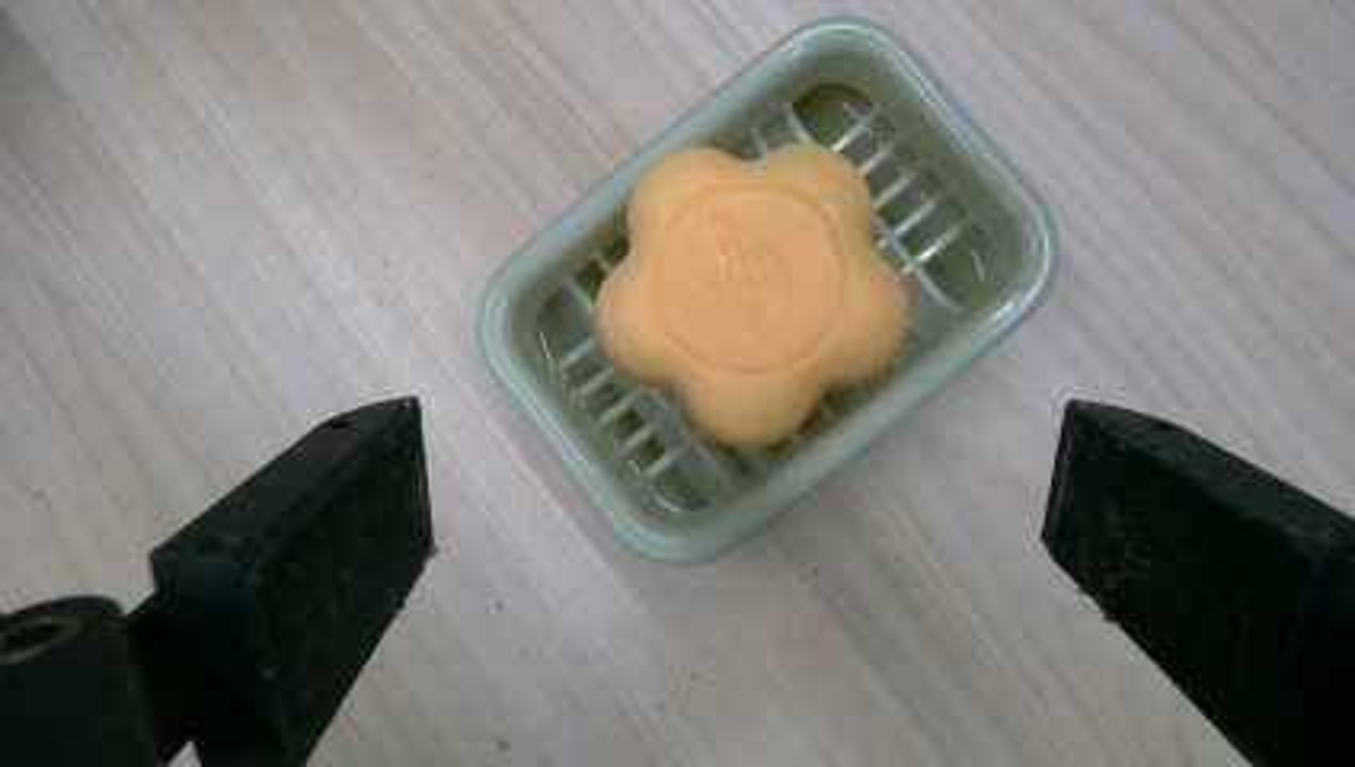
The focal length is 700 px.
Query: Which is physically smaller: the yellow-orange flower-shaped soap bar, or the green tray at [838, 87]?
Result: The yellow-orange flower-shaped soap bar
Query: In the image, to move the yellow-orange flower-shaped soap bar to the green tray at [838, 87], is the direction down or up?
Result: Up
